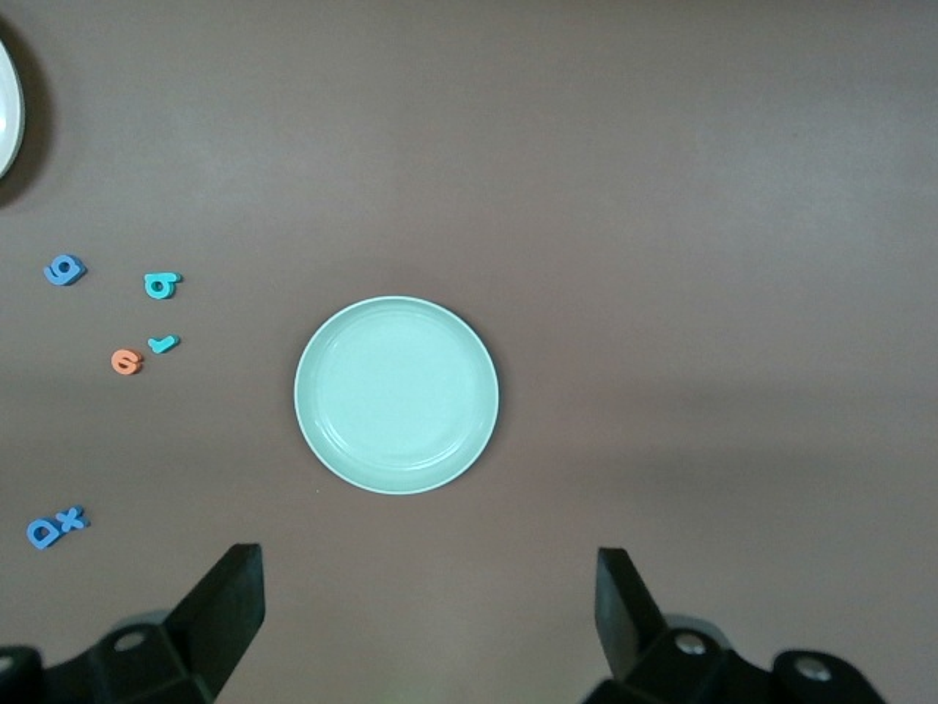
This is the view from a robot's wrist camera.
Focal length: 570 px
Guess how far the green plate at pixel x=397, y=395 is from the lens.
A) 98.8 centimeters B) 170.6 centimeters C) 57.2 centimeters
C) 57.2 centimeters
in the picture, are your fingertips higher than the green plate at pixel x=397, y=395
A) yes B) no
B) no
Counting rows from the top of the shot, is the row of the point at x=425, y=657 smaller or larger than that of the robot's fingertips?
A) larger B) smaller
A) larger
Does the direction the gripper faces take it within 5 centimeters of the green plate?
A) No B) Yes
A) No
